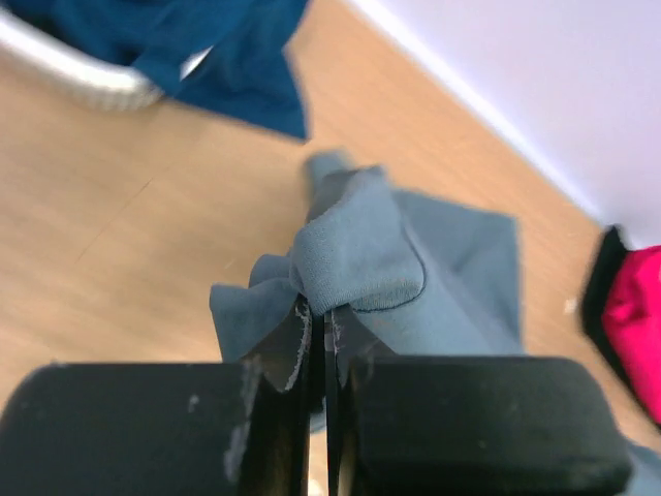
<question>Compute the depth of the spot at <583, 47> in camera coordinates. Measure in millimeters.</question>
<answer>Looks like 515 mm.</answer>
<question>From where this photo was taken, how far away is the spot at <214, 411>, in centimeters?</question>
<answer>Its depth is about 3.2 cm.</answer>
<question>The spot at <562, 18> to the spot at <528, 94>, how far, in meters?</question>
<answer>roughly 0.117 m</answer>
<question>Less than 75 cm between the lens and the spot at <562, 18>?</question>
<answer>yep</answer>
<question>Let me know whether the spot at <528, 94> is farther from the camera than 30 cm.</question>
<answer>yep</answer>
